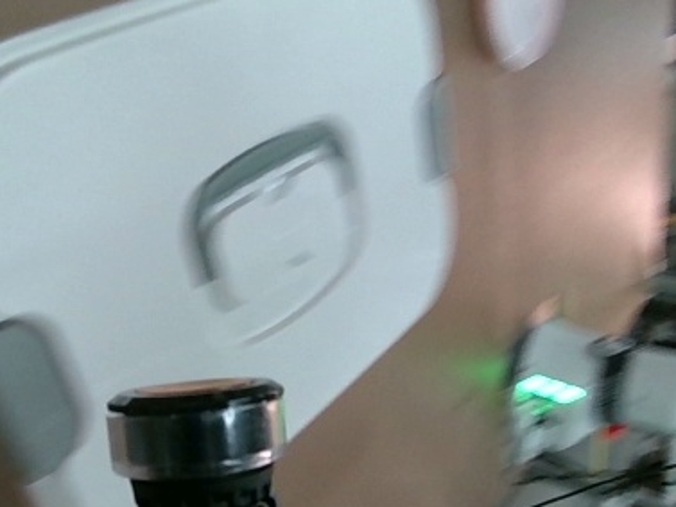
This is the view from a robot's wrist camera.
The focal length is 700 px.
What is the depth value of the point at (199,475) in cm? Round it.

around 13 centimetres

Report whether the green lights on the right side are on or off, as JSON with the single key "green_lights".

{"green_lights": "on"}

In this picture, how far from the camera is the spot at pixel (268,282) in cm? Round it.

around 35 centimetres

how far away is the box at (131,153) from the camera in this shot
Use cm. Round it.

around 28 centimetres

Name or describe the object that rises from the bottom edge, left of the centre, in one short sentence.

It is a round, cylindrical object with a shiny silver band and a black rim.

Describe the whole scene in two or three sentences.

A large white panel with rounded corners and a recessed, handle-like shape fills much of the left side, in front of a brownish background. A black and silver cylinder stands at the bottom, and blurry pale equipment with glowing green lights and dark cables sits at the lower right. The picture is tilted and somewhat blurred.

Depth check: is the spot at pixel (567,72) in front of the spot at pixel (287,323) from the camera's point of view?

no

